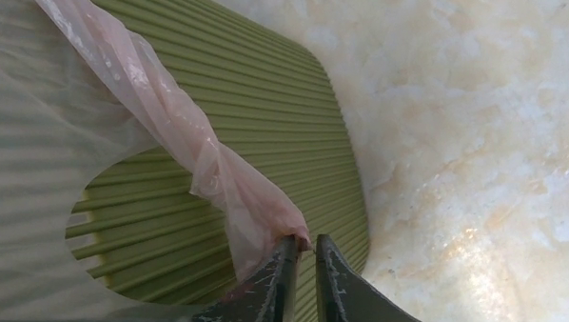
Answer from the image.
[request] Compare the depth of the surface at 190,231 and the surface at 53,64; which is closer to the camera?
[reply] Depth-wise, of the surface at 190,231 and the surface at 53,64, the nearer is the surface at 53,64.
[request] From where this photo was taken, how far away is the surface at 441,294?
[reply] The distance from the camera to the surface at 441,294 is 25.0 cm.
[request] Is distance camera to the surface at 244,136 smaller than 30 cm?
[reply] Yes
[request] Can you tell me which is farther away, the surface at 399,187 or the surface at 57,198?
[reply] Out of the surface at 399,187 and the surface at 57,198, the one further from the camera is the surface at 399,187.
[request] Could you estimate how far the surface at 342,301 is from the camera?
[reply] Relative to the camera, the surface at 342,301 sits at a depth of 8.2 cm.
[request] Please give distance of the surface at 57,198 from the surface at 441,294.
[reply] Measured point to point, the surface at 57,198 and the surface at 441,294 are 22.0 cm apart.
